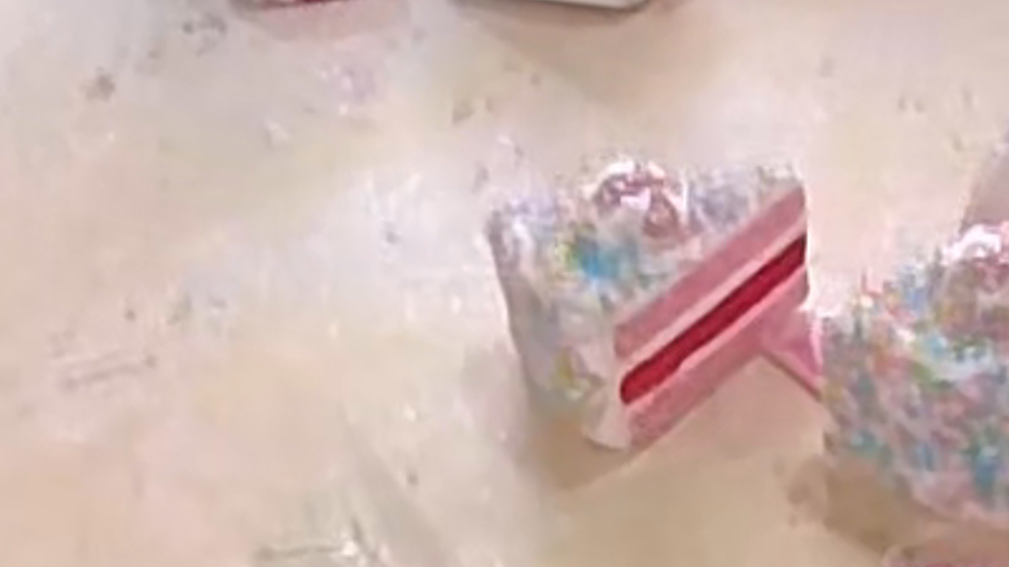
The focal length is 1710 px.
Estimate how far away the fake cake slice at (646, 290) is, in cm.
47.0
